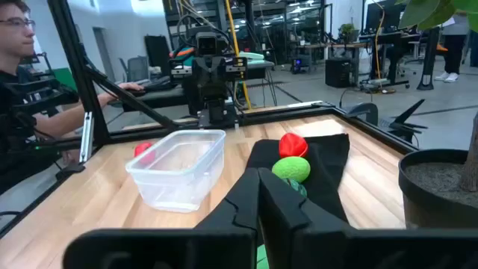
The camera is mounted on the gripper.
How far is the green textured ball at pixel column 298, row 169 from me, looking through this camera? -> approx. 40.6 centimeters
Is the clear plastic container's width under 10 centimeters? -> no
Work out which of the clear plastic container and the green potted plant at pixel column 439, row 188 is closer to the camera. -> the green potted plant
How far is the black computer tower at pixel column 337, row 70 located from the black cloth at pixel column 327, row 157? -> approx. 450.5 centimeters
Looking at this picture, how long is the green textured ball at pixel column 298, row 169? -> approx. 5.9 centimeters
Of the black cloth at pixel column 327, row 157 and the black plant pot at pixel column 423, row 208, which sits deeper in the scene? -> the black cloth
